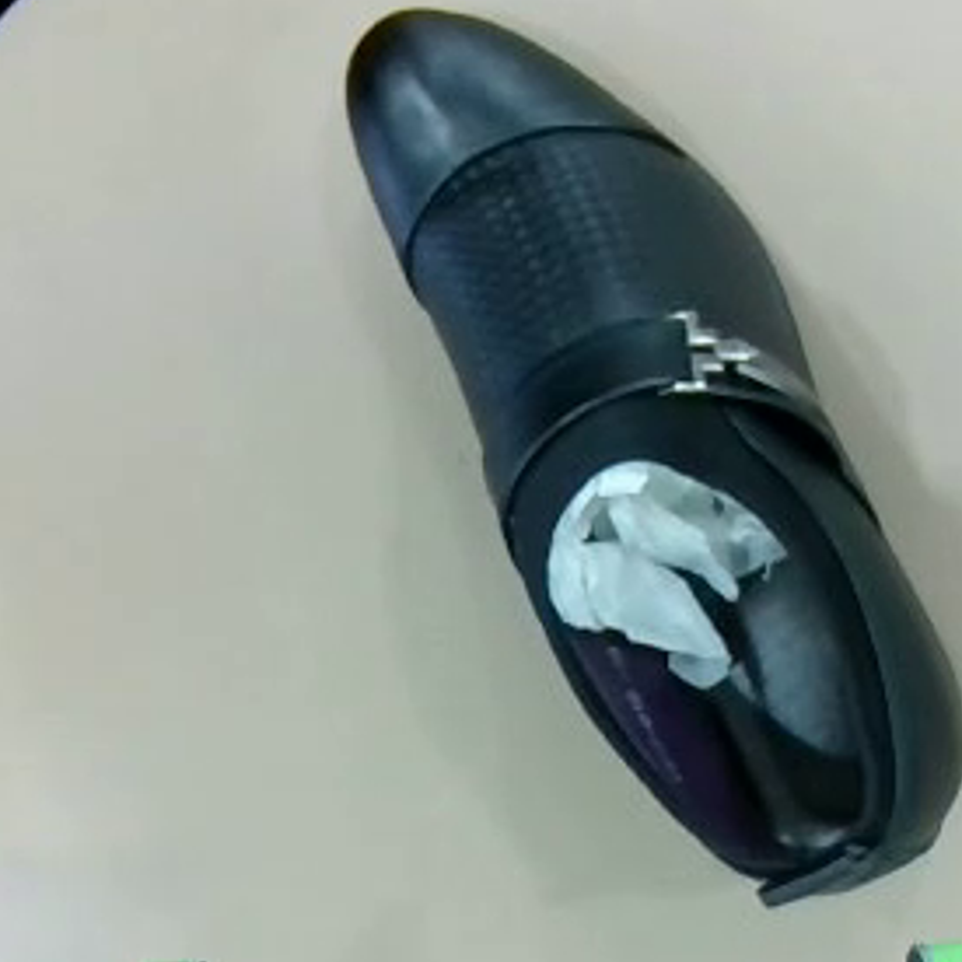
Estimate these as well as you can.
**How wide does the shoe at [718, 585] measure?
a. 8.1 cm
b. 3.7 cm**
a.

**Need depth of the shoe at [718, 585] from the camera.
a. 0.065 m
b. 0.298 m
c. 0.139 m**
b.

